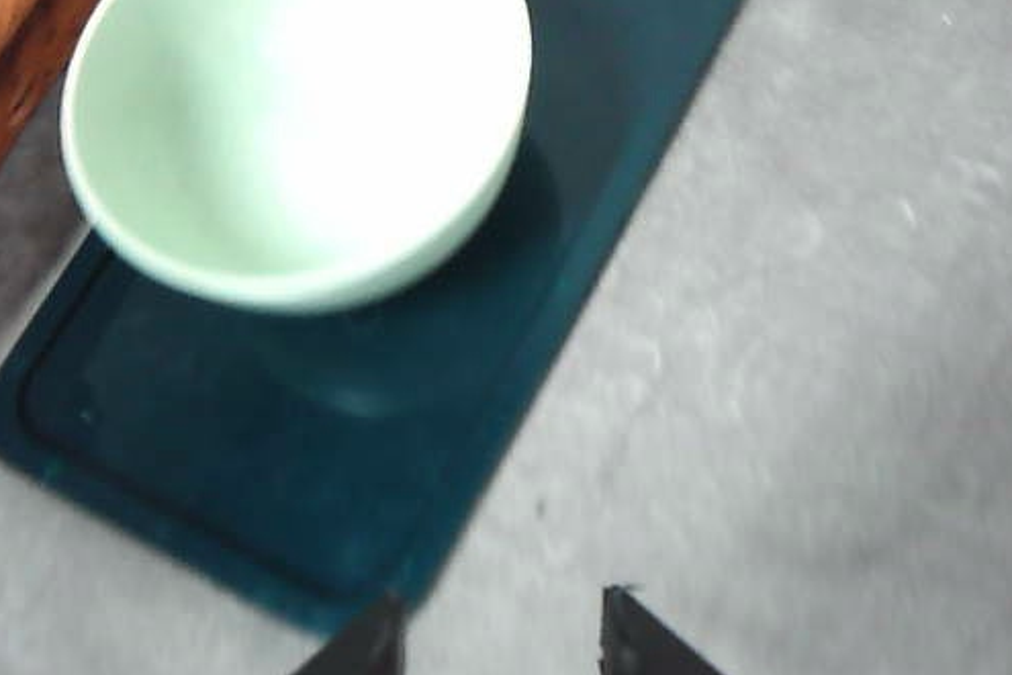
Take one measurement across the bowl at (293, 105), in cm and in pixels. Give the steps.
Real size ≈ 13.0 cm
Opposite edges: (62, 112), (524, 112)
Size in the image = 524 - 62 = 462 px
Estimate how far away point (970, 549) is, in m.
0.254
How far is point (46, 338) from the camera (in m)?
0.307
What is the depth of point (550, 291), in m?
0.287
